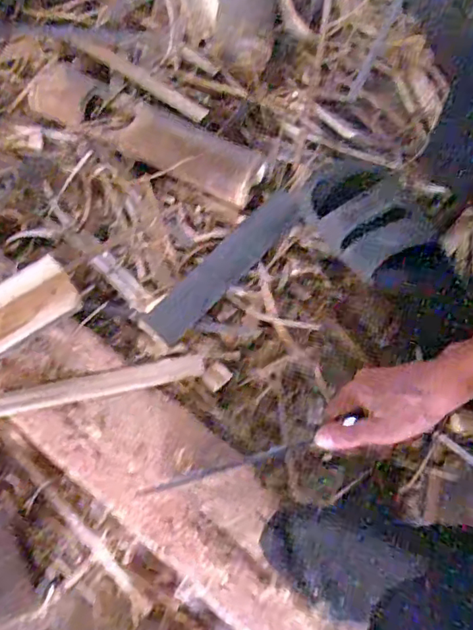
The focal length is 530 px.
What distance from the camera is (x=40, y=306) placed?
54.6cm

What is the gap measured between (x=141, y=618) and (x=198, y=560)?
0.277ft

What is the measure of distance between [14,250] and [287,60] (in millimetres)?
412

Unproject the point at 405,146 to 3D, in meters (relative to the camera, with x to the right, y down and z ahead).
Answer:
(0.208, -0.211, 0.665)

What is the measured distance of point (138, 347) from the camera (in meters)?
0.565

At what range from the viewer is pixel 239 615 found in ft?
1.661

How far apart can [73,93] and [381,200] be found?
40.0 cm

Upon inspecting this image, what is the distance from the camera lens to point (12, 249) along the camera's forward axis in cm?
59.2

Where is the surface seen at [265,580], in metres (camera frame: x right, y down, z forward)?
(0.023, 0.237, 0.509)

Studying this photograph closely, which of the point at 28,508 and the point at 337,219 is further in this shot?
the point at 337,219

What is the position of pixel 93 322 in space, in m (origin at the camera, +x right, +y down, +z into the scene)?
(-0.157, 0.007, 0.569)

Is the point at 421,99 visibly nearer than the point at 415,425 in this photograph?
No

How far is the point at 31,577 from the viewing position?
0.521m

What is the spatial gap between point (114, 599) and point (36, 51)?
0.652 metres

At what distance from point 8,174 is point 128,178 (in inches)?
6.09

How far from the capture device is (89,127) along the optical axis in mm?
628

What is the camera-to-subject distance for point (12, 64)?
2.168 feet

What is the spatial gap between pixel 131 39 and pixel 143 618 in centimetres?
66.3

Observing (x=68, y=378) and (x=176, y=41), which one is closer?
(x=68, y=378)

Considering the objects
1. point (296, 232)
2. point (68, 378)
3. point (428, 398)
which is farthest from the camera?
point (296, 232)

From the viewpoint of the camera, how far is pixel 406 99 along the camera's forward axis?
69.0cm

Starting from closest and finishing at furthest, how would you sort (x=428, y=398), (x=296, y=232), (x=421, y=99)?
1. (x=428, y=398)
2. (x=296, y=232)
3. (x=421, y=99)

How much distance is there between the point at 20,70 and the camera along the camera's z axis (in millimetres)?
662
